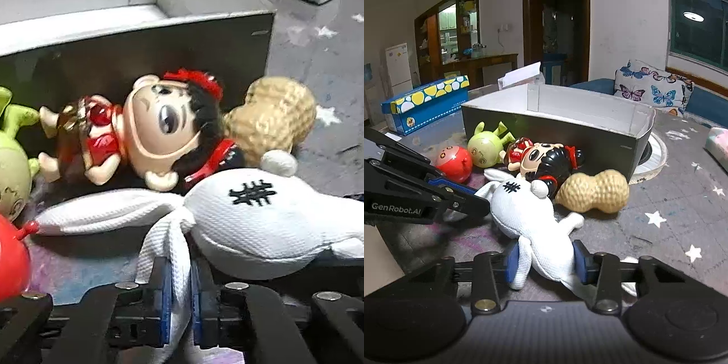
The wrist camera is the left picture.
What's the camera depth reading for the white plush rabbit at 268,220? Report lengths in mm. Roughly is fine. 158 millimetres
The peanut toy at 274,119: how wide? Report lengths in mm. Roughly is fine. 44 millimetres
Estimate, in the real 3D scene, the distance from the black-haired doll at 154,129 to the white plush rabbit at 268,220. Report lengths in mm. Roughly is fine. 69 millimetres
